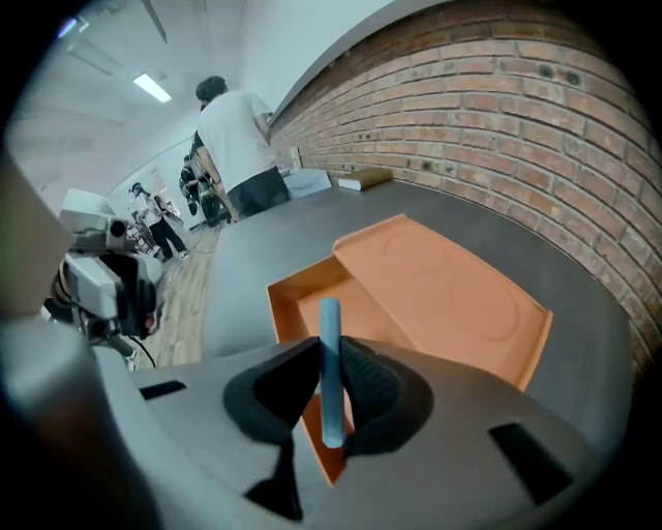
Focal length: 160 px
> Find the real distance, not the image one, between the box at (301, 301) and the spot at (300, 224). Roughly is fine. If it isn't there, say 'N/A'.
28 cm.
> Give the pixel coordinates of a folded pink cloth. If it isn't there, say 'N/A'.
N/A
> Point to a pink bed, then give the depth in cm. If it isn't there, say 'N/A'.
N/A
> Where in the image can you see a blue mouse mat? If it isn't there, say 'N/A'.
N/A
